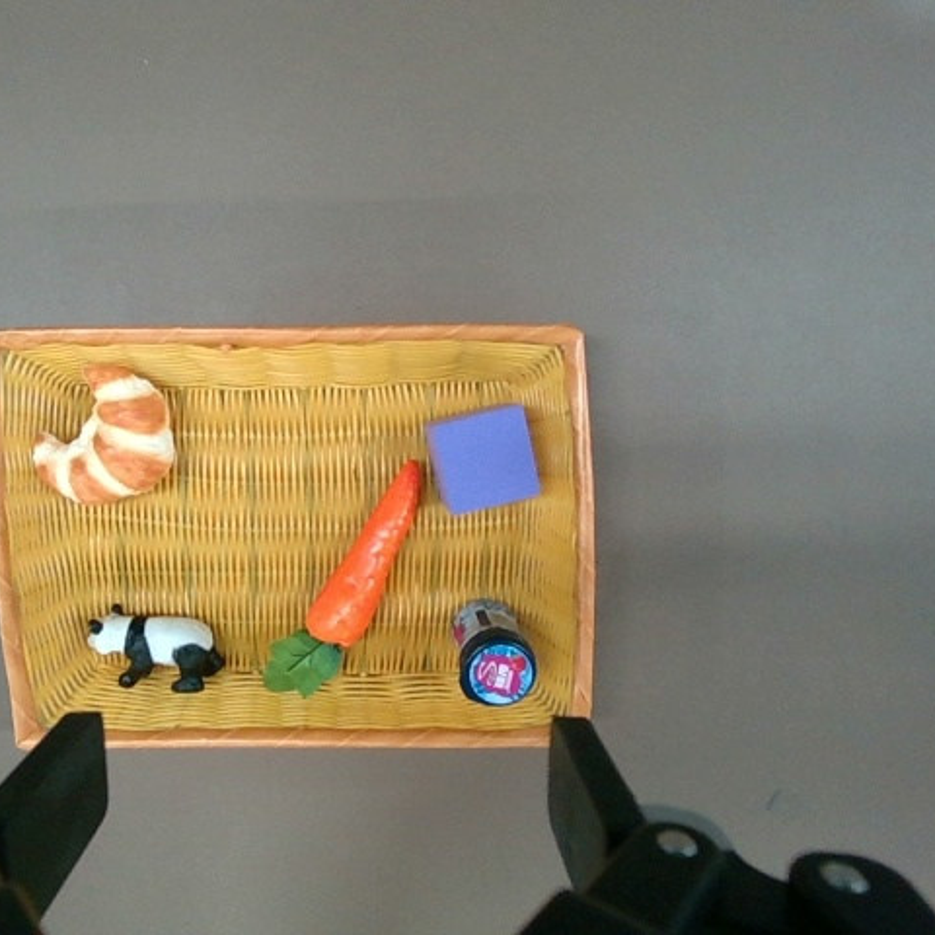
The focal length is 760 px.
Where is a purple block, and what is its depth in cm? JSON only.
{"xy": [482, 458], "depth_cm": 48.7}
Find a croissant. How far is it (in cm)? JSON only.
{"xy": [119, 456], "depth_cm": 49.9}
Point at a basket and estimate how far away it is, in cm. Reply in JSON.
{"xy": [297, 423], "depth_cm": 54.9}
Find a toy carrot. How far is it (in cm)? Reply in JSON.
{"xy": [304, 661], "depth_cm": 53.0}
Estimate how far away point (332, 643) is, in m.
0.54
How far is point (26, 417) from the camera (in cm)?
51.4
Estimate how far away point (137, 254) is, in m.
0.54
